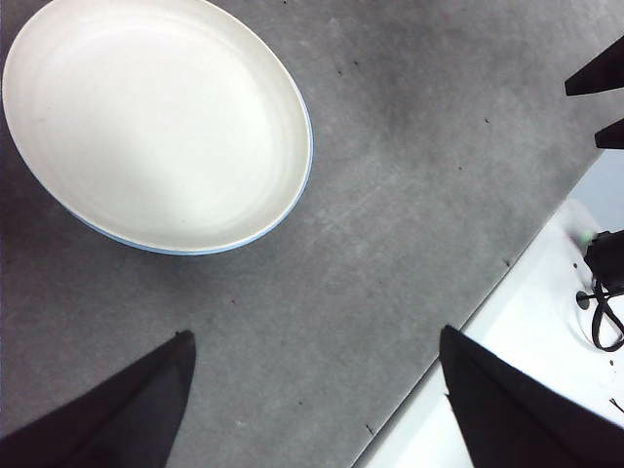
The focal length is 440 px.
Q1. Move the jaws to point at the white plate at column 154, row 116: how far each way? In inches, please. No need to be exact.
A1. left: 5, up: 2

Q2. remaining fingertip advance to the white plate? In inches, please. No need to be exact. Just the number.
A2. 9

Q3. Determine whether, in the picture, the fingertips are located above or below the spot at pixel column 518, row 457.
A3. above

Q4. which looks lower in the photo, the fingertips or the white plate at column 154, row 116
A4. the fingertips

